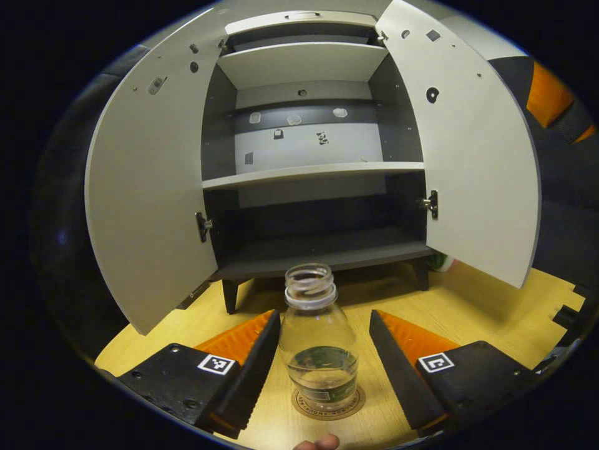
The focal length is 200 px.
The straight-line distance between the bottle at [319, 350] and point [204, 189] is 36cm.
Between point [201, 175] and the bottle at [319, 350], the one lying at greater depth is point [201, 175].
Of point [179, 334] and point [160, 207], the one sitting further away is point [179, 334].
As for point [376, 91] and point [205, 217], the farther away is point [376, 91].
